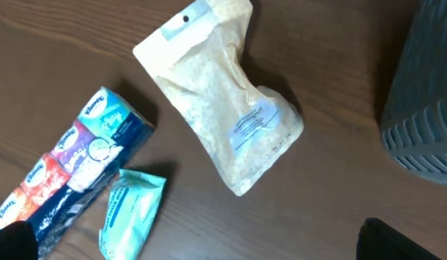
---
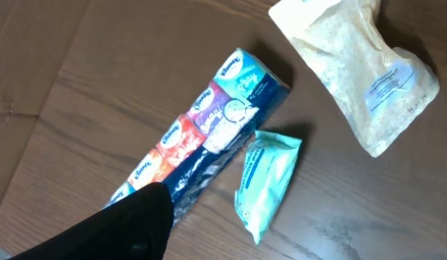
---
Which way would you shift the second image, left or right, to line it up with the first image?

left

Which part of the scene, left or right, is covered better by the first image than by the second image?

right

